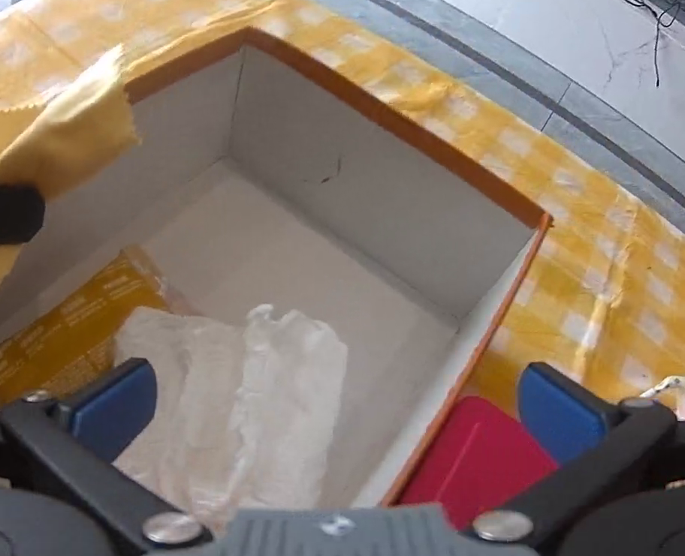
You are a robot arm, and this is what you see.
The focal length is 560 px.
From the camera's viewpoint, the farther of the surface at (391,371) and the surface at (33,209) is the surface at (391,371).
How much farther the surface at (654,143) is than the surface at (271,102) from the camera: 1.128 metres.
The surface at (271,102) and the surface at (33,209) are 0.209 metres apart.
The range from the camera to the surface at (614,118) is 1.463 metres.
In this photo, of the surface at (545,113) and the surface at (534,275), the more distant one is the surface at (545,113).
